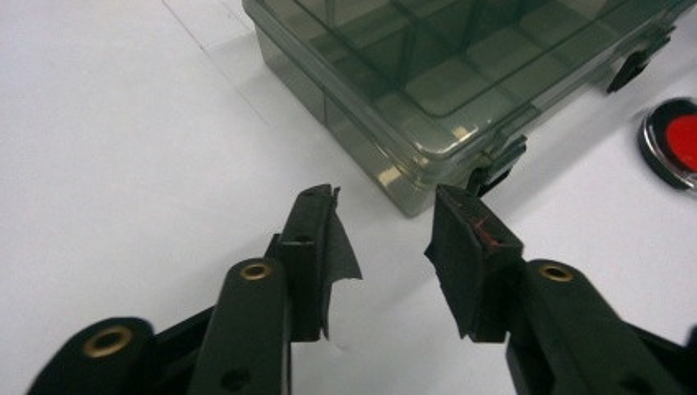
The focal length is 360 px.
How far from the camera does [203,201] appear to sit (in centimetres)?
15.9

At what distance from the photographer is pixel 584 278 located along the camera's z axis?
0.07m

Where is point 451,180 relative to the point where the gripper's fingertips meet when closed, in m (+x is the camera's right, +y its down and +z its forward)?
(0.029, -0.013, 0.023)

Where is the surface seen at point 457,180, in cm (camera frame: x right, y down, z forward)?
(4.3, -0.7, 14.0)

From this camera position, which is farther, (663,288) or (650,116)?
(650,116)

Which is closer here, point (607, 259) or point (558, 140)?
point (607, 259)

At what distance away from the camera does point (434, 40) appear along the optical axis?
0.594 feet

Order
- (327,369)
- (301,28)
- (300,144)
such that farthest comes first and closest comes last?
(300,144)
(301,28)
(327,369)

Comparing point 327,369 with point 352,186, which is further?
point 352,186

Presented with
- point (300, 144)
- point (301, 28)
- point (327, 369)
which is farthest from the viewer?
point (300, 144)

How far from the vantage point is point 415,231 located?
0.15 m

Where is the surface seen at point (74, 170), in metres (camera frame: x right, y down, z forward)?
(-0.127, -0.012, 0.164)

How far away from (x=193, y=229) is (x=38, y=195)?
73mm

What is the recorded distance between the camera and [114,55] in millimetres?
202

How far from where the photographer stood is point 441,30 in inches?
7.02

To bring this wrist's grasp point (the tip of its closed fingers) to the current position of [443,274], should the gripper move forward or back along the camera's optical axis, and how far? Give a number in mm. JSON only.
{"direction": "back", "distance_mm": 20}

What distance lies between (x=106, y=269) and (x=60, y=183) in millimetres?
52

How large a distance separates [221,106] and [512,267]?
16.4 cm

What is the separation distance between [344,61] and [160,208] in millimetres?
101

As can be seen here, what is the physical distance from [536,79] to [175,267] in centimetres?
15.8

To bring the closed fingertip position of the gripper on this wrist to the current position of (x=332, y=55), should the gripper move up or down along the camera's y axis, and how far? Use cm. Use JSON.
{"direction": "up", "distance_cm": 6.3}

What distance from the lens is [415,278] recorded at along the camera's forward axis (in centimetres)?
14.5

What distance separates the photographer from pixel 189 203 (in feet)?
0.52

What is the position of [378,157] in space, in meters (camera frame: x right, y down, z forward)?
(0.013, -0.016, 0.147)

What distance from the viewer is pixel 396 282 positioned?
0.14 m

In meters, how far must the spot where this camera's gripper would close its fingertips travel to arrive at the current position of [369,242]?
0.04

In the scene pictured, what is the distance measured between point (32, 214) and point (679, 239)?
0.936 feet
